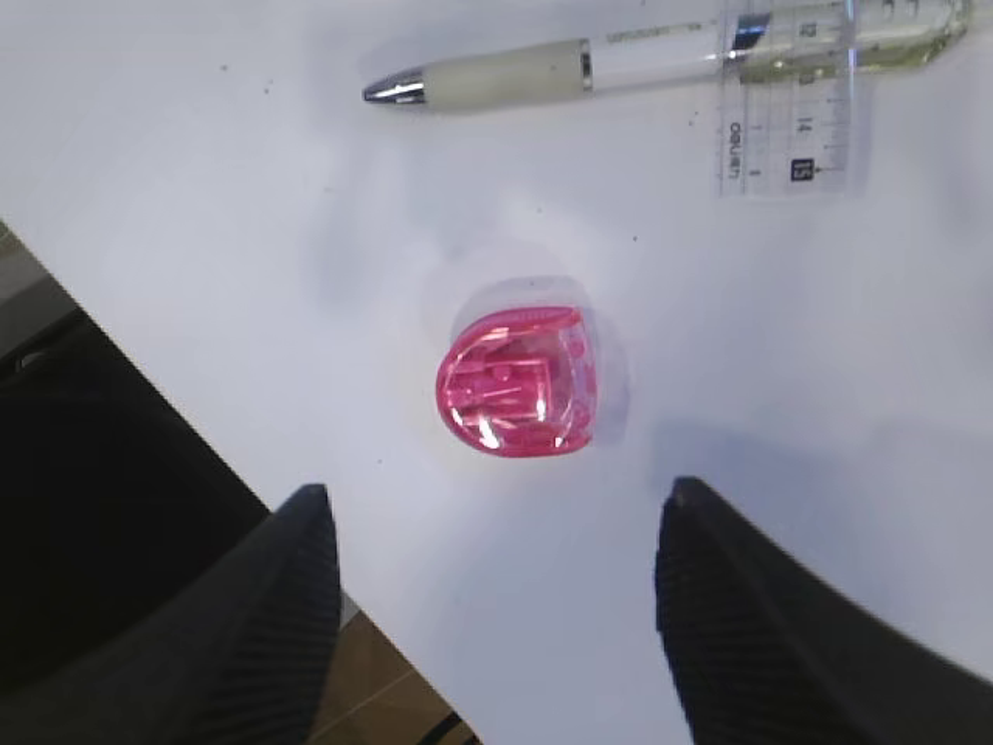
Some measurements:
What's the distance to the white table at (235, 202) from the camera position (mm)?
206 mm
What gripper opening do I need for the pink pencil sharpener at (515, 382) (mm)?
40 mm
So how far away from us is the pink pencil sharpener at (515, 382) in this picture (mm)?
191 mm
